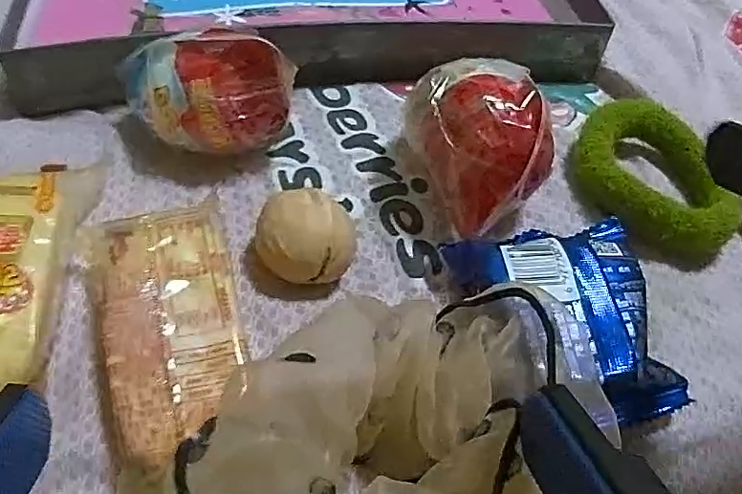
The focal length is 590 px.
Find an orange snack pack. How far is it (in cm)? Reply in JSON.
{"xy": [167, 323], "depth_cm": 15.9}
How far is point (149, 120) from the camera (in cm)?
22.1
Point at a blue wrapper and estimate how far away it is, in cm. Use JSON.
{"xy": [578, 294], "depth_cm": 16.2}
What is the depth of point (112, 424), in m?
0.161
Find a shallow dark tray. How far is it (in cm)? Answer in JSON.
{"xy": [72, 89], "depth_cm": 25.1}
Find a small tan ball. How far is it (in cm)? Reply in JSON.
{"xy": [306, 242], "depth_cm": 18.3}
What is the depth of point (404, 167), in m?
0.231
